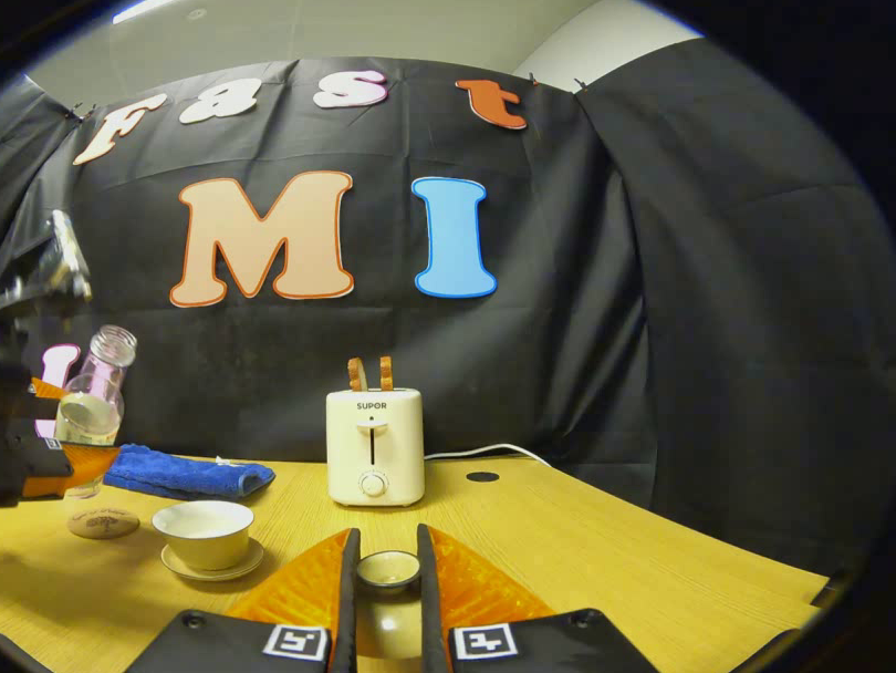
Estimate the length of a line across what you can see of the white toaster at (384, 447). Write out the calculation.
True span ≈ 12.6 cm
Edge pixels: (326, 449), (422, 447)
Span in pixels = √((422 - 326)² + (449 - 447)²) = 96 px
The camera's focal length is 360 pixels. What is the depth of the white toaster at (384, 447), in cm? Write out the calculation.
Distance from the camera = focal length × true span / span in pixels = 360 × 12.6 / 96 = 47.2 cm
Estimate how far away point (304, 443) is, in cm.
71.0
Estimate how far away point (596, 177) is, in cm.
67.8
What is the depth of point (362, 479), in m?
0.44
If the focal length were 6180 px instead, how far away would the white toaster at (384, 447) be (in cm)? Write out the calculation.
Distance from the camera = focal length × true span / span in pixels = 6180 × 12.6 / 96 = 811.1 cm
